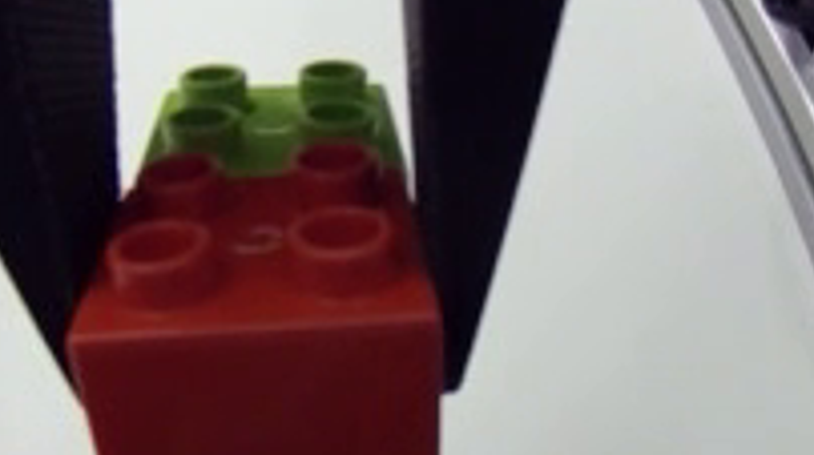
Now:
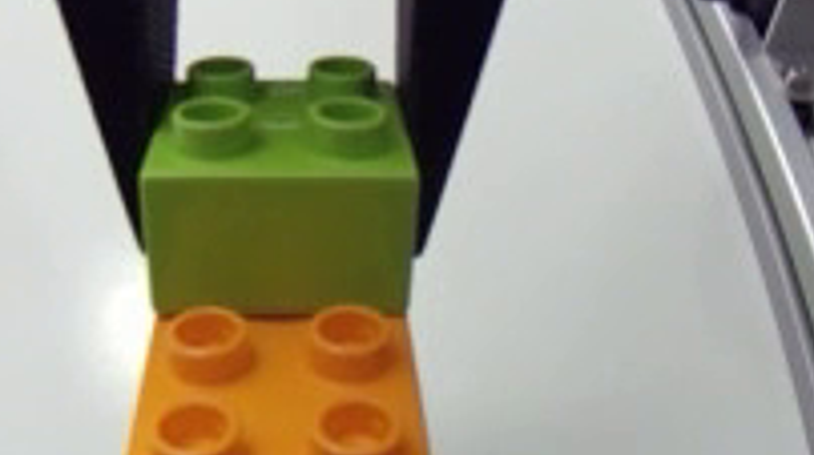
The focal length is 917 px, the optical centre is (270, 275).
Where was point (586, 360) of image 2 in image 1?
[654, 378]
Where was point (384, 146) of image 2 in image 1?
moved
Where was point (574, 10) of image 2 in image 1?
[618, 24]
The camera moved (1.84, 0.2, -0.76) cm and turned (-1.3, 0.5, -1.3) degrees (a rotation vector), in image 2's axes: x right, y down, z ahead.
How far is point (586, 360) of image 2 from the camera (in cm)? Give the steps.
Match in image 1: (654, 378)
Lens distortion: too large to triangulate
Estimated depth ≈ 29.3 cm
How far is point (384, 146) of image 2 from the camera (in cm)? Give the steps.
Match in image 1: it moved, so can't triangulate
Estimated depth ≈ 10.4 cm
